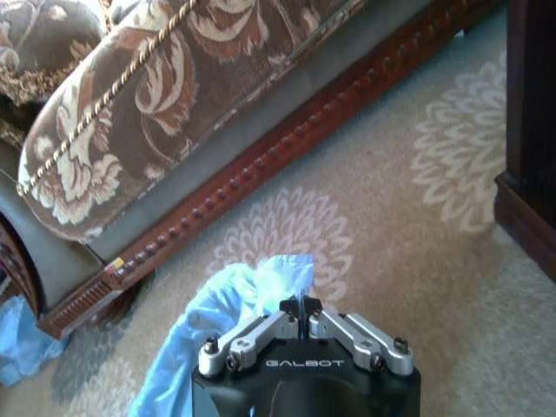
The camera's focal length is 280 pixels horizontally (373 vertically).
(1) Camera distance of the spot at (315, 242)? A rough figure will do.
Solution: 66 centimetres
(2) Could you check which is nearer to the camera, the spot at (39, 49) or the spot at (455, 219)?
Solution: the spot at (455, 219)
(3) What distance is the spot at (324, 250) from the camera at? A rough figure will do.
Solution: 64 centimetres
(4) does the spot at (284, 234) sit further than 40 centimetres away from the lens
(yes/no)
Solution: yes
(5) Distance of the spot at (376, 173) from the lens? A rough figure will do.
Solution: 67 centimetres
